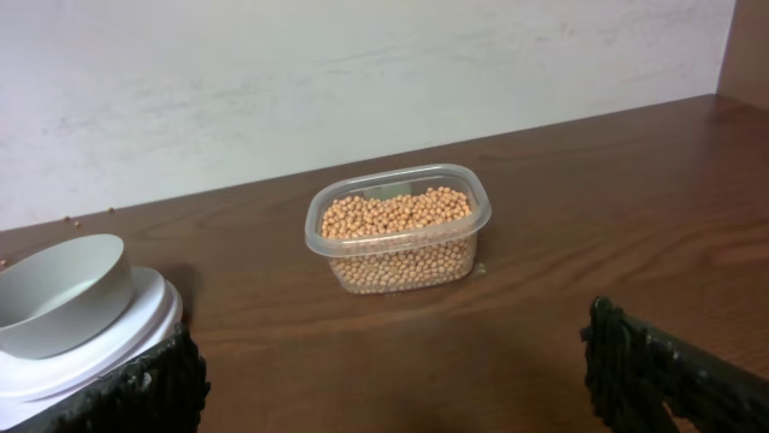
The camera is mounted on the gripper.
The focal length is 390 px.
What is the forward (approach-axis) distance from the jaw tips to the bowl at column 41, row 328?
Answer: About 14.7 centimetres.
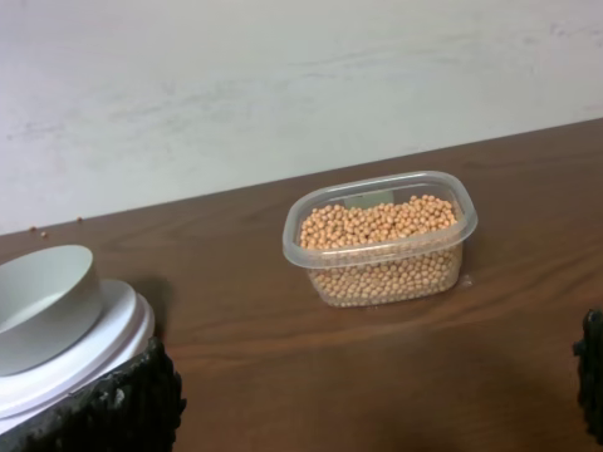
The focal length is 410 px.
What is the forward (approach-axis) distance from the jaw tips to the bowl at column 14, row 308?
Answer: About 22.3 centimetres.
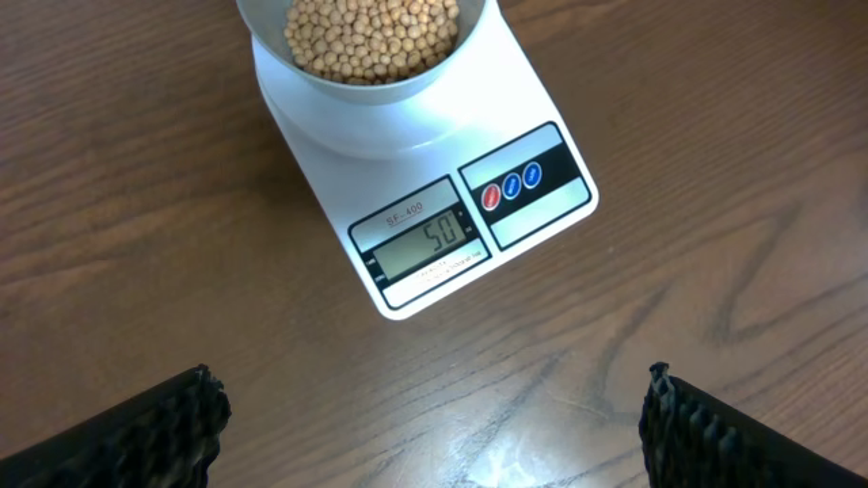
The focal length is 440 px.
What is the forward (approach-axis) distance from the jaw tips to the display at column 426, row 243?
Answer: About 16.0 centimetres.
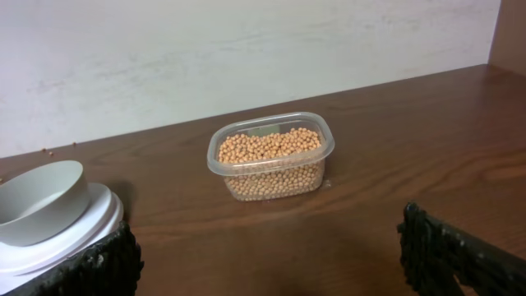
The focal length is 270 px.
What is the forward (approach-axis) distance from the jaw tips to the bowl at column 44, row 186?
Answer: About 23.8 centimetres.
